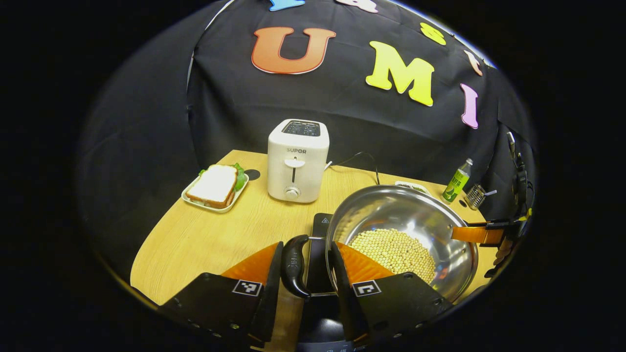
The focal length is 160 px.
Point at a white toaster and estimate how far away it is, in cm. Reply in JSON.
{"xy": [299, 142], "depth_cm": 26.7}
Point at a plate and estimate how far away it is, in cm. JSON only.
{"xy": [237, 192], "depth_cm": 32.7}
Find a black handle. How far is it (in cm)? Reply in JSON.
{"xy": [292, 260], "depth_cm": 11.1}
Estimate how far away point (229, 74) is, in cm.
39.6
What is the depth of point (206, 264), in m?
0.17
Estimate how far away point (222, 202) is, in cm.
26.5
